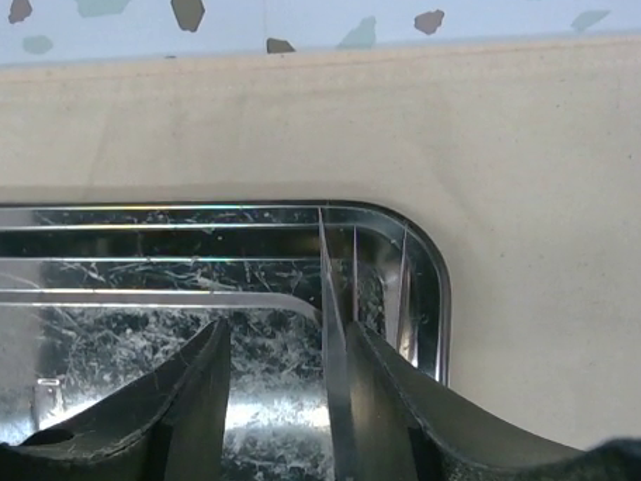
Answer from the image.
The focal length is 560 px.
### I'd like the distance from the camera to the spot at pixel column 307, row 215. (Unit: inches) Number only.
7.6

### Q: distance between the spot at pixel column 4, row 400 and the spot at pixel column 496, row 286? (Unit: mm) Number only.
194

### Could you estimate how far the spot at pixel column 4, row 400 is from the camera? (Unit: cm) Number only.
21.1

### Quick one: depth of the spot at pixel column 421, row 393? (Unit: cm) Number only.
9.3

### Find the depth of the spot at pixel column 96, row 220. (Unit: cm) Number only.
20.0

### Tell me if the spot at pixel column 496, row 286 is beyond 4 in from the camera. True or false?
true

